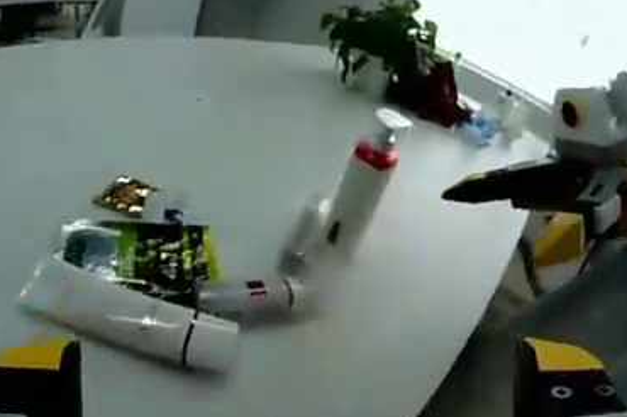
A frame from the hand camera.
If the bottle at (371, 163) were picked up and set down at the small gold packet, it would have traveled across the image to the left.
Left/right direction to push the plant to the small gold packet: left.
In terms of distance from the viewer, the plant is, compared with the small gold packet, farther.
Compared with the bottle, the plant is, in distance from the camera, farther.
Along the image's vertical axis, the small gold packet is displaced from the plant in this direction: down.
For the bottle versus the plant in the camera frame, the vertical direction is down.
